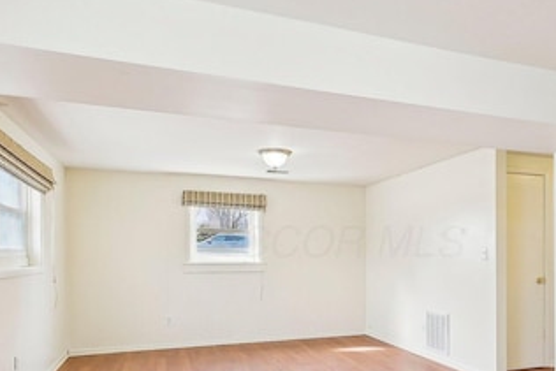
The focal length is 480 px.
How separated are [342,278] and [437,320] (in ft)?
6.48

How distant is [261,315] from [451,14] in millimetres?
5148

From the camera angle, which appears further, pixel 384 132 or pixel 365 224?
pixel 365 224

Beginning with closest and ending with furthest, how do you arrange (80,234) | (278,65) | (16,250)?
(278,65), (16,250), (80,234)

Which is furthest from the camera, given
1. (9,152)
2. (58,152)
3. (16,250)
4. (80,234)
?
(80,234)

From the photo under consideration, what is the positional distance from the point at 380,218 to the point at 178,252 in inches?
107

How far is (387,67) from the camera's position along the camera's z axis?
7.56 ft

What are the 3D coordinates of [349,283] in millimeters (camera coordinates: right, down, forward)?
(1071, 1460, 6793)

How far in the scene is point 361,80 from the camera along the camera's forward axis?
2.26 metres

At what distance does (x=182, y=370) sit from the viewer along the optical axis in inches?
198

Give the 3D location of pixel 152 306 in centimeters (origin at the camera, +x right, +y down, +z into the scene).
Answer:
(-153, 156, 616)

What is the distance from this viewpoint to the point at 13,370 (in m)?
3.81

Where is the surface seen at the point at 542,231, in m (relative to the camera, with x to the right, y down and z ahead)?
(2.87, 0.49, 4.74)

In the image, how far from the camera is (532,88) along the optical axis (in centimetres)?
254

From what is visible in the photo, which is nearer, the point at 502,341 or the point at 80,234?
the point at 502,341

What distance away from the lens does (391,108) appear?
2395 mm

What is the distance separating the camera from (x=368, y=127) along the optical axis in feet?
9.12

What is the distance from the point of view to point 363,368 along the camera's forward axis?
4791 mm

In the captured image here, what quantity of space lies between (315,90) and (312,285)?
484 cm

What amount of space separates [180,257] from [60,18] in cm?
462

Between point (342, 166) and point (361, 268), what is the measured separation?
2.08 meters

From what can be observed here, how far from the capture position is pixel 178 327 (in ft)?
20.3

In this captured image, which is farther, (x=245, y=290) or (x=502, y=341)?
(x=245, y=290)
